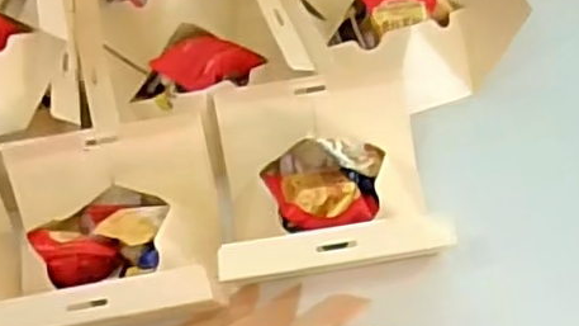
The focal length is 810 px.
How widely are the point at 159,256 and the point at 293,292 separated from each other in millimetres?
84

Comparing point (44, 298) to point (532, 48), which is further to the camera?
point (532, 48)

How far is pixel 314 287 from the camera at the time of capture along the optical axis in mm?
490

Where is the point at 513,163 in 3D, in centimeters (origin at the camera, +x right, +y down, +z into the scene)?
(15.1, 0.0, 54.1)

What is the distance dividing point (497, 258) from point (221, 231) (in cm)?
18.0

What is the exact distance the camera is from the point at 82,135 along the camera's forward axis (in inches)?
20.49

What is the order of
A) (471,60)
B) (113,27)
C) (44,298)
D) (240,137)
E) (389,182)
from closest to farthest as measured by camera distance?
1. (44,298)
2. (389,182)
3. (240,137)
4. (471,60)
5. (113,27)

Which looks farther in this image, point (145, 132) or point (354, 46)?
point (354, 46)

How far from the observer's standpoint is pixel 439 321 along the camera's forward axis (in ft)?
1.523

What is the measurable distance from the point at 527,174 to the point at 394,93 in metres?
0.104

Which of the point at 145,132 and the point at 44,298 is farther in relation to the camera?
the point at 145,132

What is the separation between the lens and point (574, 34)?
2.008ft

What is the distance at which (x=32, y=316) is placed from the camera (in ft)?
1.394

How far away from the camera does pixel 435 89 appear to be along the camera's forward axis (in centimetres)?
57.1

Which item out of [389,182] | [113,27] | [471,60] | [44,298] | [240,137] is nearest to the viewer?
[44,298]

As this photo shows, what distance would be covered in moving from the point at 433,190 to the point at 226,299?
0.151 metres

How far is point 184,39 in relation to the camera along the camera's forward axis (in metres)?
0.598

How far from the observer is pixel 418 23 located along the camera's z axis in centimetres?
57.7

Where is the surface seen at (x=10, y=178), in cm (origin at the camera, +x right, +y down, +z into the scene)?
(-17.8, 1.0, 52.9)

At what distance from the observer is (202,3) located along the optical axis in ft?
2.139

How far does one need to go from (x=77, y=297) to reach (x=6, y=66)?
0.197m

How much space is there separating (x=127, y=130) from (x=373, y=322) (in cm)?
19.6

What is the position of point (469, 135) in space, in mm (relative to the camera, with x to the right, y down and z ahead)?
(125, -19, 561)
